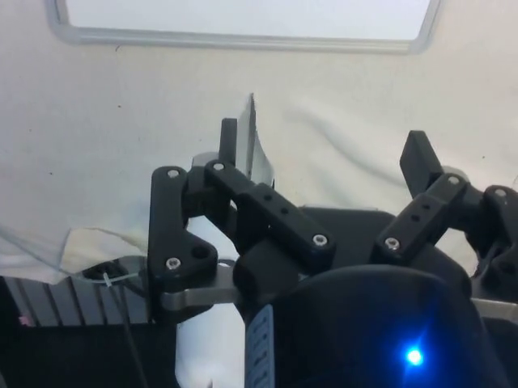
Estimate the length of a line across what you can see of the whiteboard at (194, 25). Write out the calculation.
True size: about 39.3 cm
Opposite edges: (51, 25), (431, 25)
Size in pixels = 431 - 51 = 380 px
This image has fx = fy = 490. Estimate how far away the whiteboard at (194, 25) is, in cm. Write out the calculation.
Depth = focal length * true size / size in pixels = 490 * 39.3 / 380 = 50.7 cm
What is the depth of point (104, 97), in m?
0.57
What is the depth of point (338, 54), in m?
0.55
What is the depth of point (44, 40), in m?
0.51
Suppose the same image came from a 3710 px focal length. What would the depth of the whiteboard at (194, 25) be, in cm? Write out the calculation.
Depth = focal length * true size / size in pixels = 3710 * 39.3 / 380 = 383.7 cm
